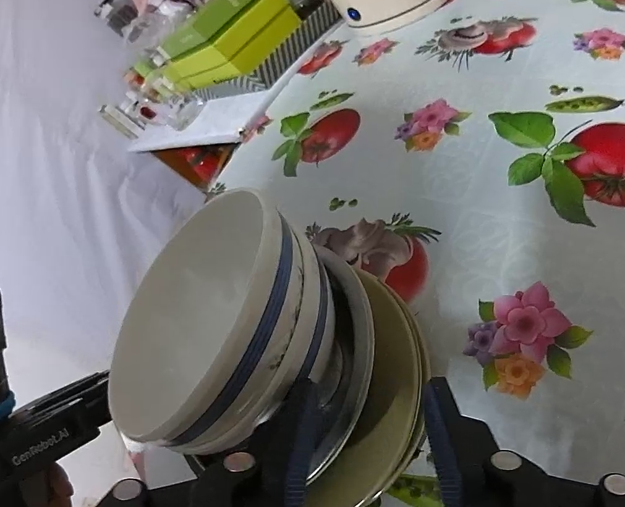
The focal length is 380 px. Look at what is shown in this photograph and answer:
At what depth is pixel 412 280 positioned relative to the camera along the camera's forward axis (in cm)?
21.0

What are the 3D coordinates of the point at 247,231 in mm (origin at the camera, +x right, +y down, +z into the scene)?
(-26, -9, 153)

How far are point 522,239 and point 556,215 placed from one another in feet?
0.08

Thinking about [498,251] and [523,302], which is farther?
[498,251]

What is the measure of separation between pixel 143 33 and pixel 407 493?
3.052ft

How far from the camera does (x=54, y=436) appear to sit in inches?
4.86

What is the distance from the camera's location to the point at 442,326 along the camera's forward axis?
0.18 meters

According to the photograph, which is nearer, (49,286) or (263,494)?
(263,494)

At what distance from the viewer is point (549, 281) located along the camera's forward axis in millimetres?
159

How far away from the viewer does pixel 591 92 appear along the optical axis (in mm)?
190

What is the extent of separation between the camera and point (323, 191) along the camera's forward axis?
0.30 meters

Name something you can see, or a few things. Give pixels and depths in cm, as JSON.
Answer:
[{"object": "white plate", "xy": [353, 365], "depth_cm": 13.7}, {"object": "floral tablecloth", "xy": [585, 303], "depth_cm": 14.2}, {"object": "olive plate", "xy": [393, 414], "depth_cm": 15.3}]

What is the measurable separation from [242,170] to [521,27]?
1.045ft

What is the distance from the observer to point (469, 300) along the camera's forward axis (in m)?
0.18

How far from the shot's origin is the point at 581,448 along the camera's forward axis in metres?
0.11

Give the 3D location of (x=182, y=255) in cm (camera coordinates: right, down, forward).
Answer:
(-6.4, 0.0, 17.8)

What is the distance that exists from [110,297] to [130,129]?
518mm

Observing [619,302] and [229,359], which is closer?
[229,359]
